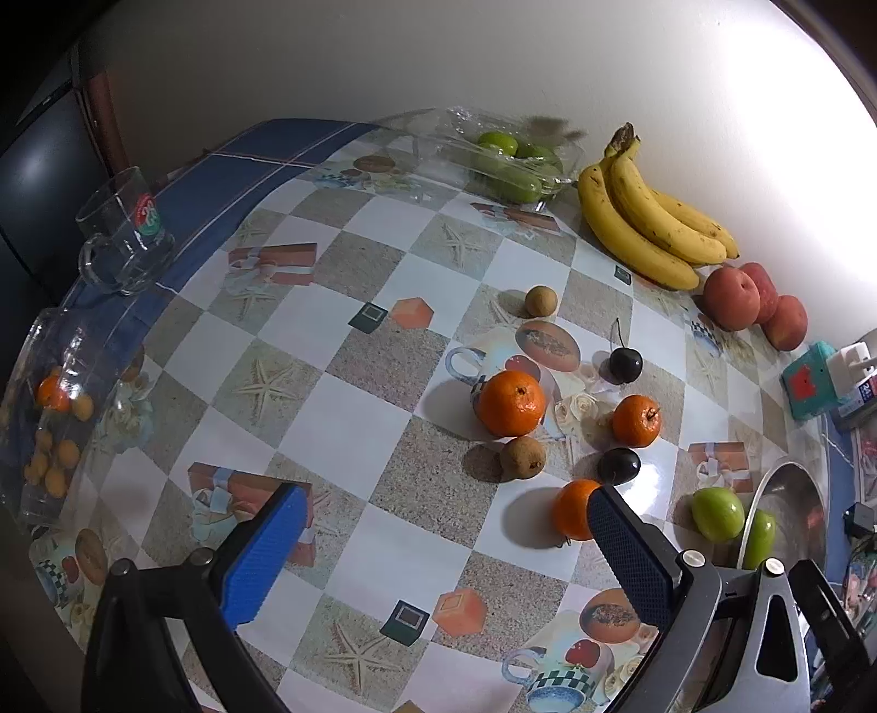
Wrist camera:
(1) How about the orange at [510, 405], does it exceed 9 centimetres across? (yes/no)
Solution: No
